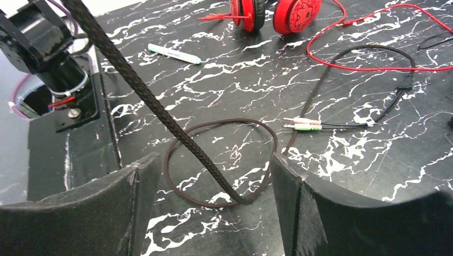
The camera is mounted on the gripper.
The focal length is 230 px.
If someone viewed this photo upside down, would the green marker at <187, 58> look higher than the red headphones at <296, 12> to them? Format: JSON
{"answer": "yes"}
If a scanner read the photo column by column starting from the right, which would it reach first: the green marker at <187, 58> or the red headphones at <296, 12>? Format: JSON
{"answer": "the red headphones"}
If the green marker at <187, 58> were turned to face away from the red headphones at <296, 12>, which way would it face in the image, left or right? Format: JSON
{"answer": "left"}
